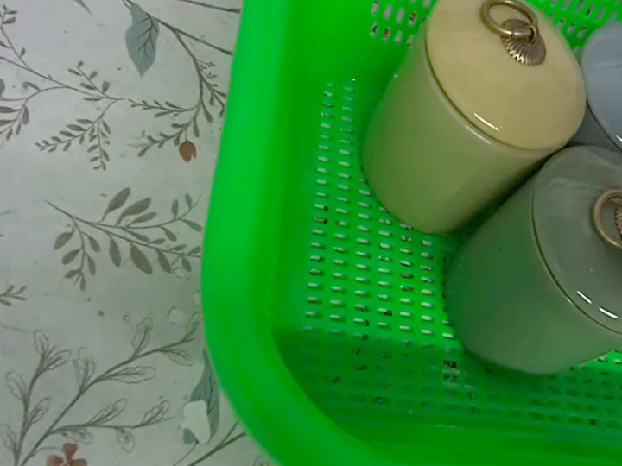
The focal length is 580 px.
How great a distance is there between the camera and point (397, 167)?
10.74 inches

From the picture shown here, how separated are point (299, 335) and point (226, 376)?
108mm

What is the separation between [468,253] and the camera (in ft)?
0.86

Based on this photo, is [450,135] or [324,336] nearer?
[450,135]

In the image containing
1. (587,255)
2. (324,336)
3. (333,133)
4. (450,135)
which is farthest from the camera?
(333,133)

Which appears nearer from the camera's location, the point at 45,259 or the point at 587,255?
the point at 587,255

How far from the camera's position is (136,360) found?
0.24 m

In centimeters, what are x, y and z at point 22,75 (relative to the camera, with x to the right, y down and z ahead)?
(-12.4, -6.4, 28.5)

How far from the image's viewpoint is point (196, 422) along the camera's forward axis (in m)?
0.24

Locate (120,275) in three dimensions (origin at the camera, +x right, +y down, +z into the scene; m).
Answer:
(-0.077, 0.018, 0.257)

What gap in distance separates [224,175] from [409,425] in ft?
0.46

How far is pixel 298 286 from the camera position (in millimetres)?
268

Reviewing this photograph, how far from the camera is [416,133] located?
0.819ft

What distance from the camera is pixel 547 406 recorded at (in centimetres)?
27.2

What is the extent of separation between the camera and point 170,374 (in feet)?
0.80

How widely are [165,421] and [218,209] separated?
4.18 inches

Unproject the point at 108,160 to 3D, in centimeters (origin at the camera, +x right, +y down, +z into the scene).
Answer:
(-8.7, -2.9, 27.7)

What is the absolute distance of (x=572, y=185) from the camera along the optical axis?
218mm

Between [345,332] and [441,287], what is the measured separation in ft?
0.19

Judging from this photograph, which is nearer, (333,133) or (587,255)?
(587,255)

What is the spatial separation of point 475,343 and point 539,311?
0.163 feet

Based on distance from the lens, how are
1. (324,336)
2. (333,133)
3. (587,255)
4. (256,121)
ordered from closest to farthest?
(256,121), (587,255), (324,336), (333,133)

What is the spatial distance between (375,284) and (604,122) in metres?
0.13
